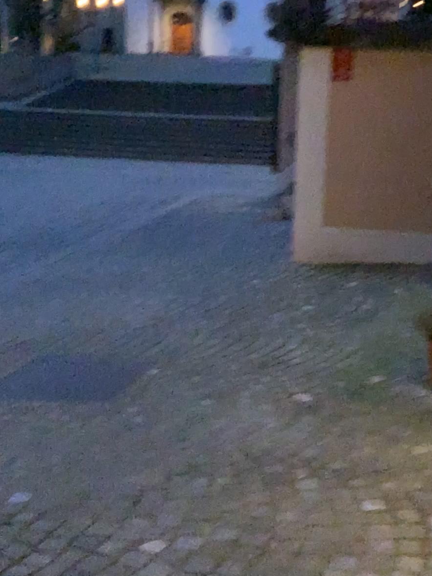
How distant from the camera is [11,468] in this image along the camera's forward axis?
3481mm

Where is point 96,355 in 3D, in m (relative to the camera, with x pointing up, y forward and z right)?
(-0.42, 5.00, -0.75)

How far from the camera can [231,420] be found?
3893 mm

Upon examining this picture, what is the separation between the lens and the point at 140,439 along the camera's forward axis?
3735 millimetres

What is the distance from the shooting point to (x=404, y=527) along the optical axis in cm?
278

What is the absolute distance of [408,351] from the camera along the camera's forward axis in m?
4.79

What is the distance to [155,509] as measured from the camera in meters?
3.03

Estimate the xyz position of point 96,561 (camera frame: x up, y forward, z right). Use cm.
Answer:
(-90, 268, -39)

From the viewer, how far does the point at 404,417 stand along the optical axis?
3854 mm

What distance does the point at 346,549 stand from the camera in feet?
8.68

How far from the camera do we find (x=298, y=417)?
3896 millimetres
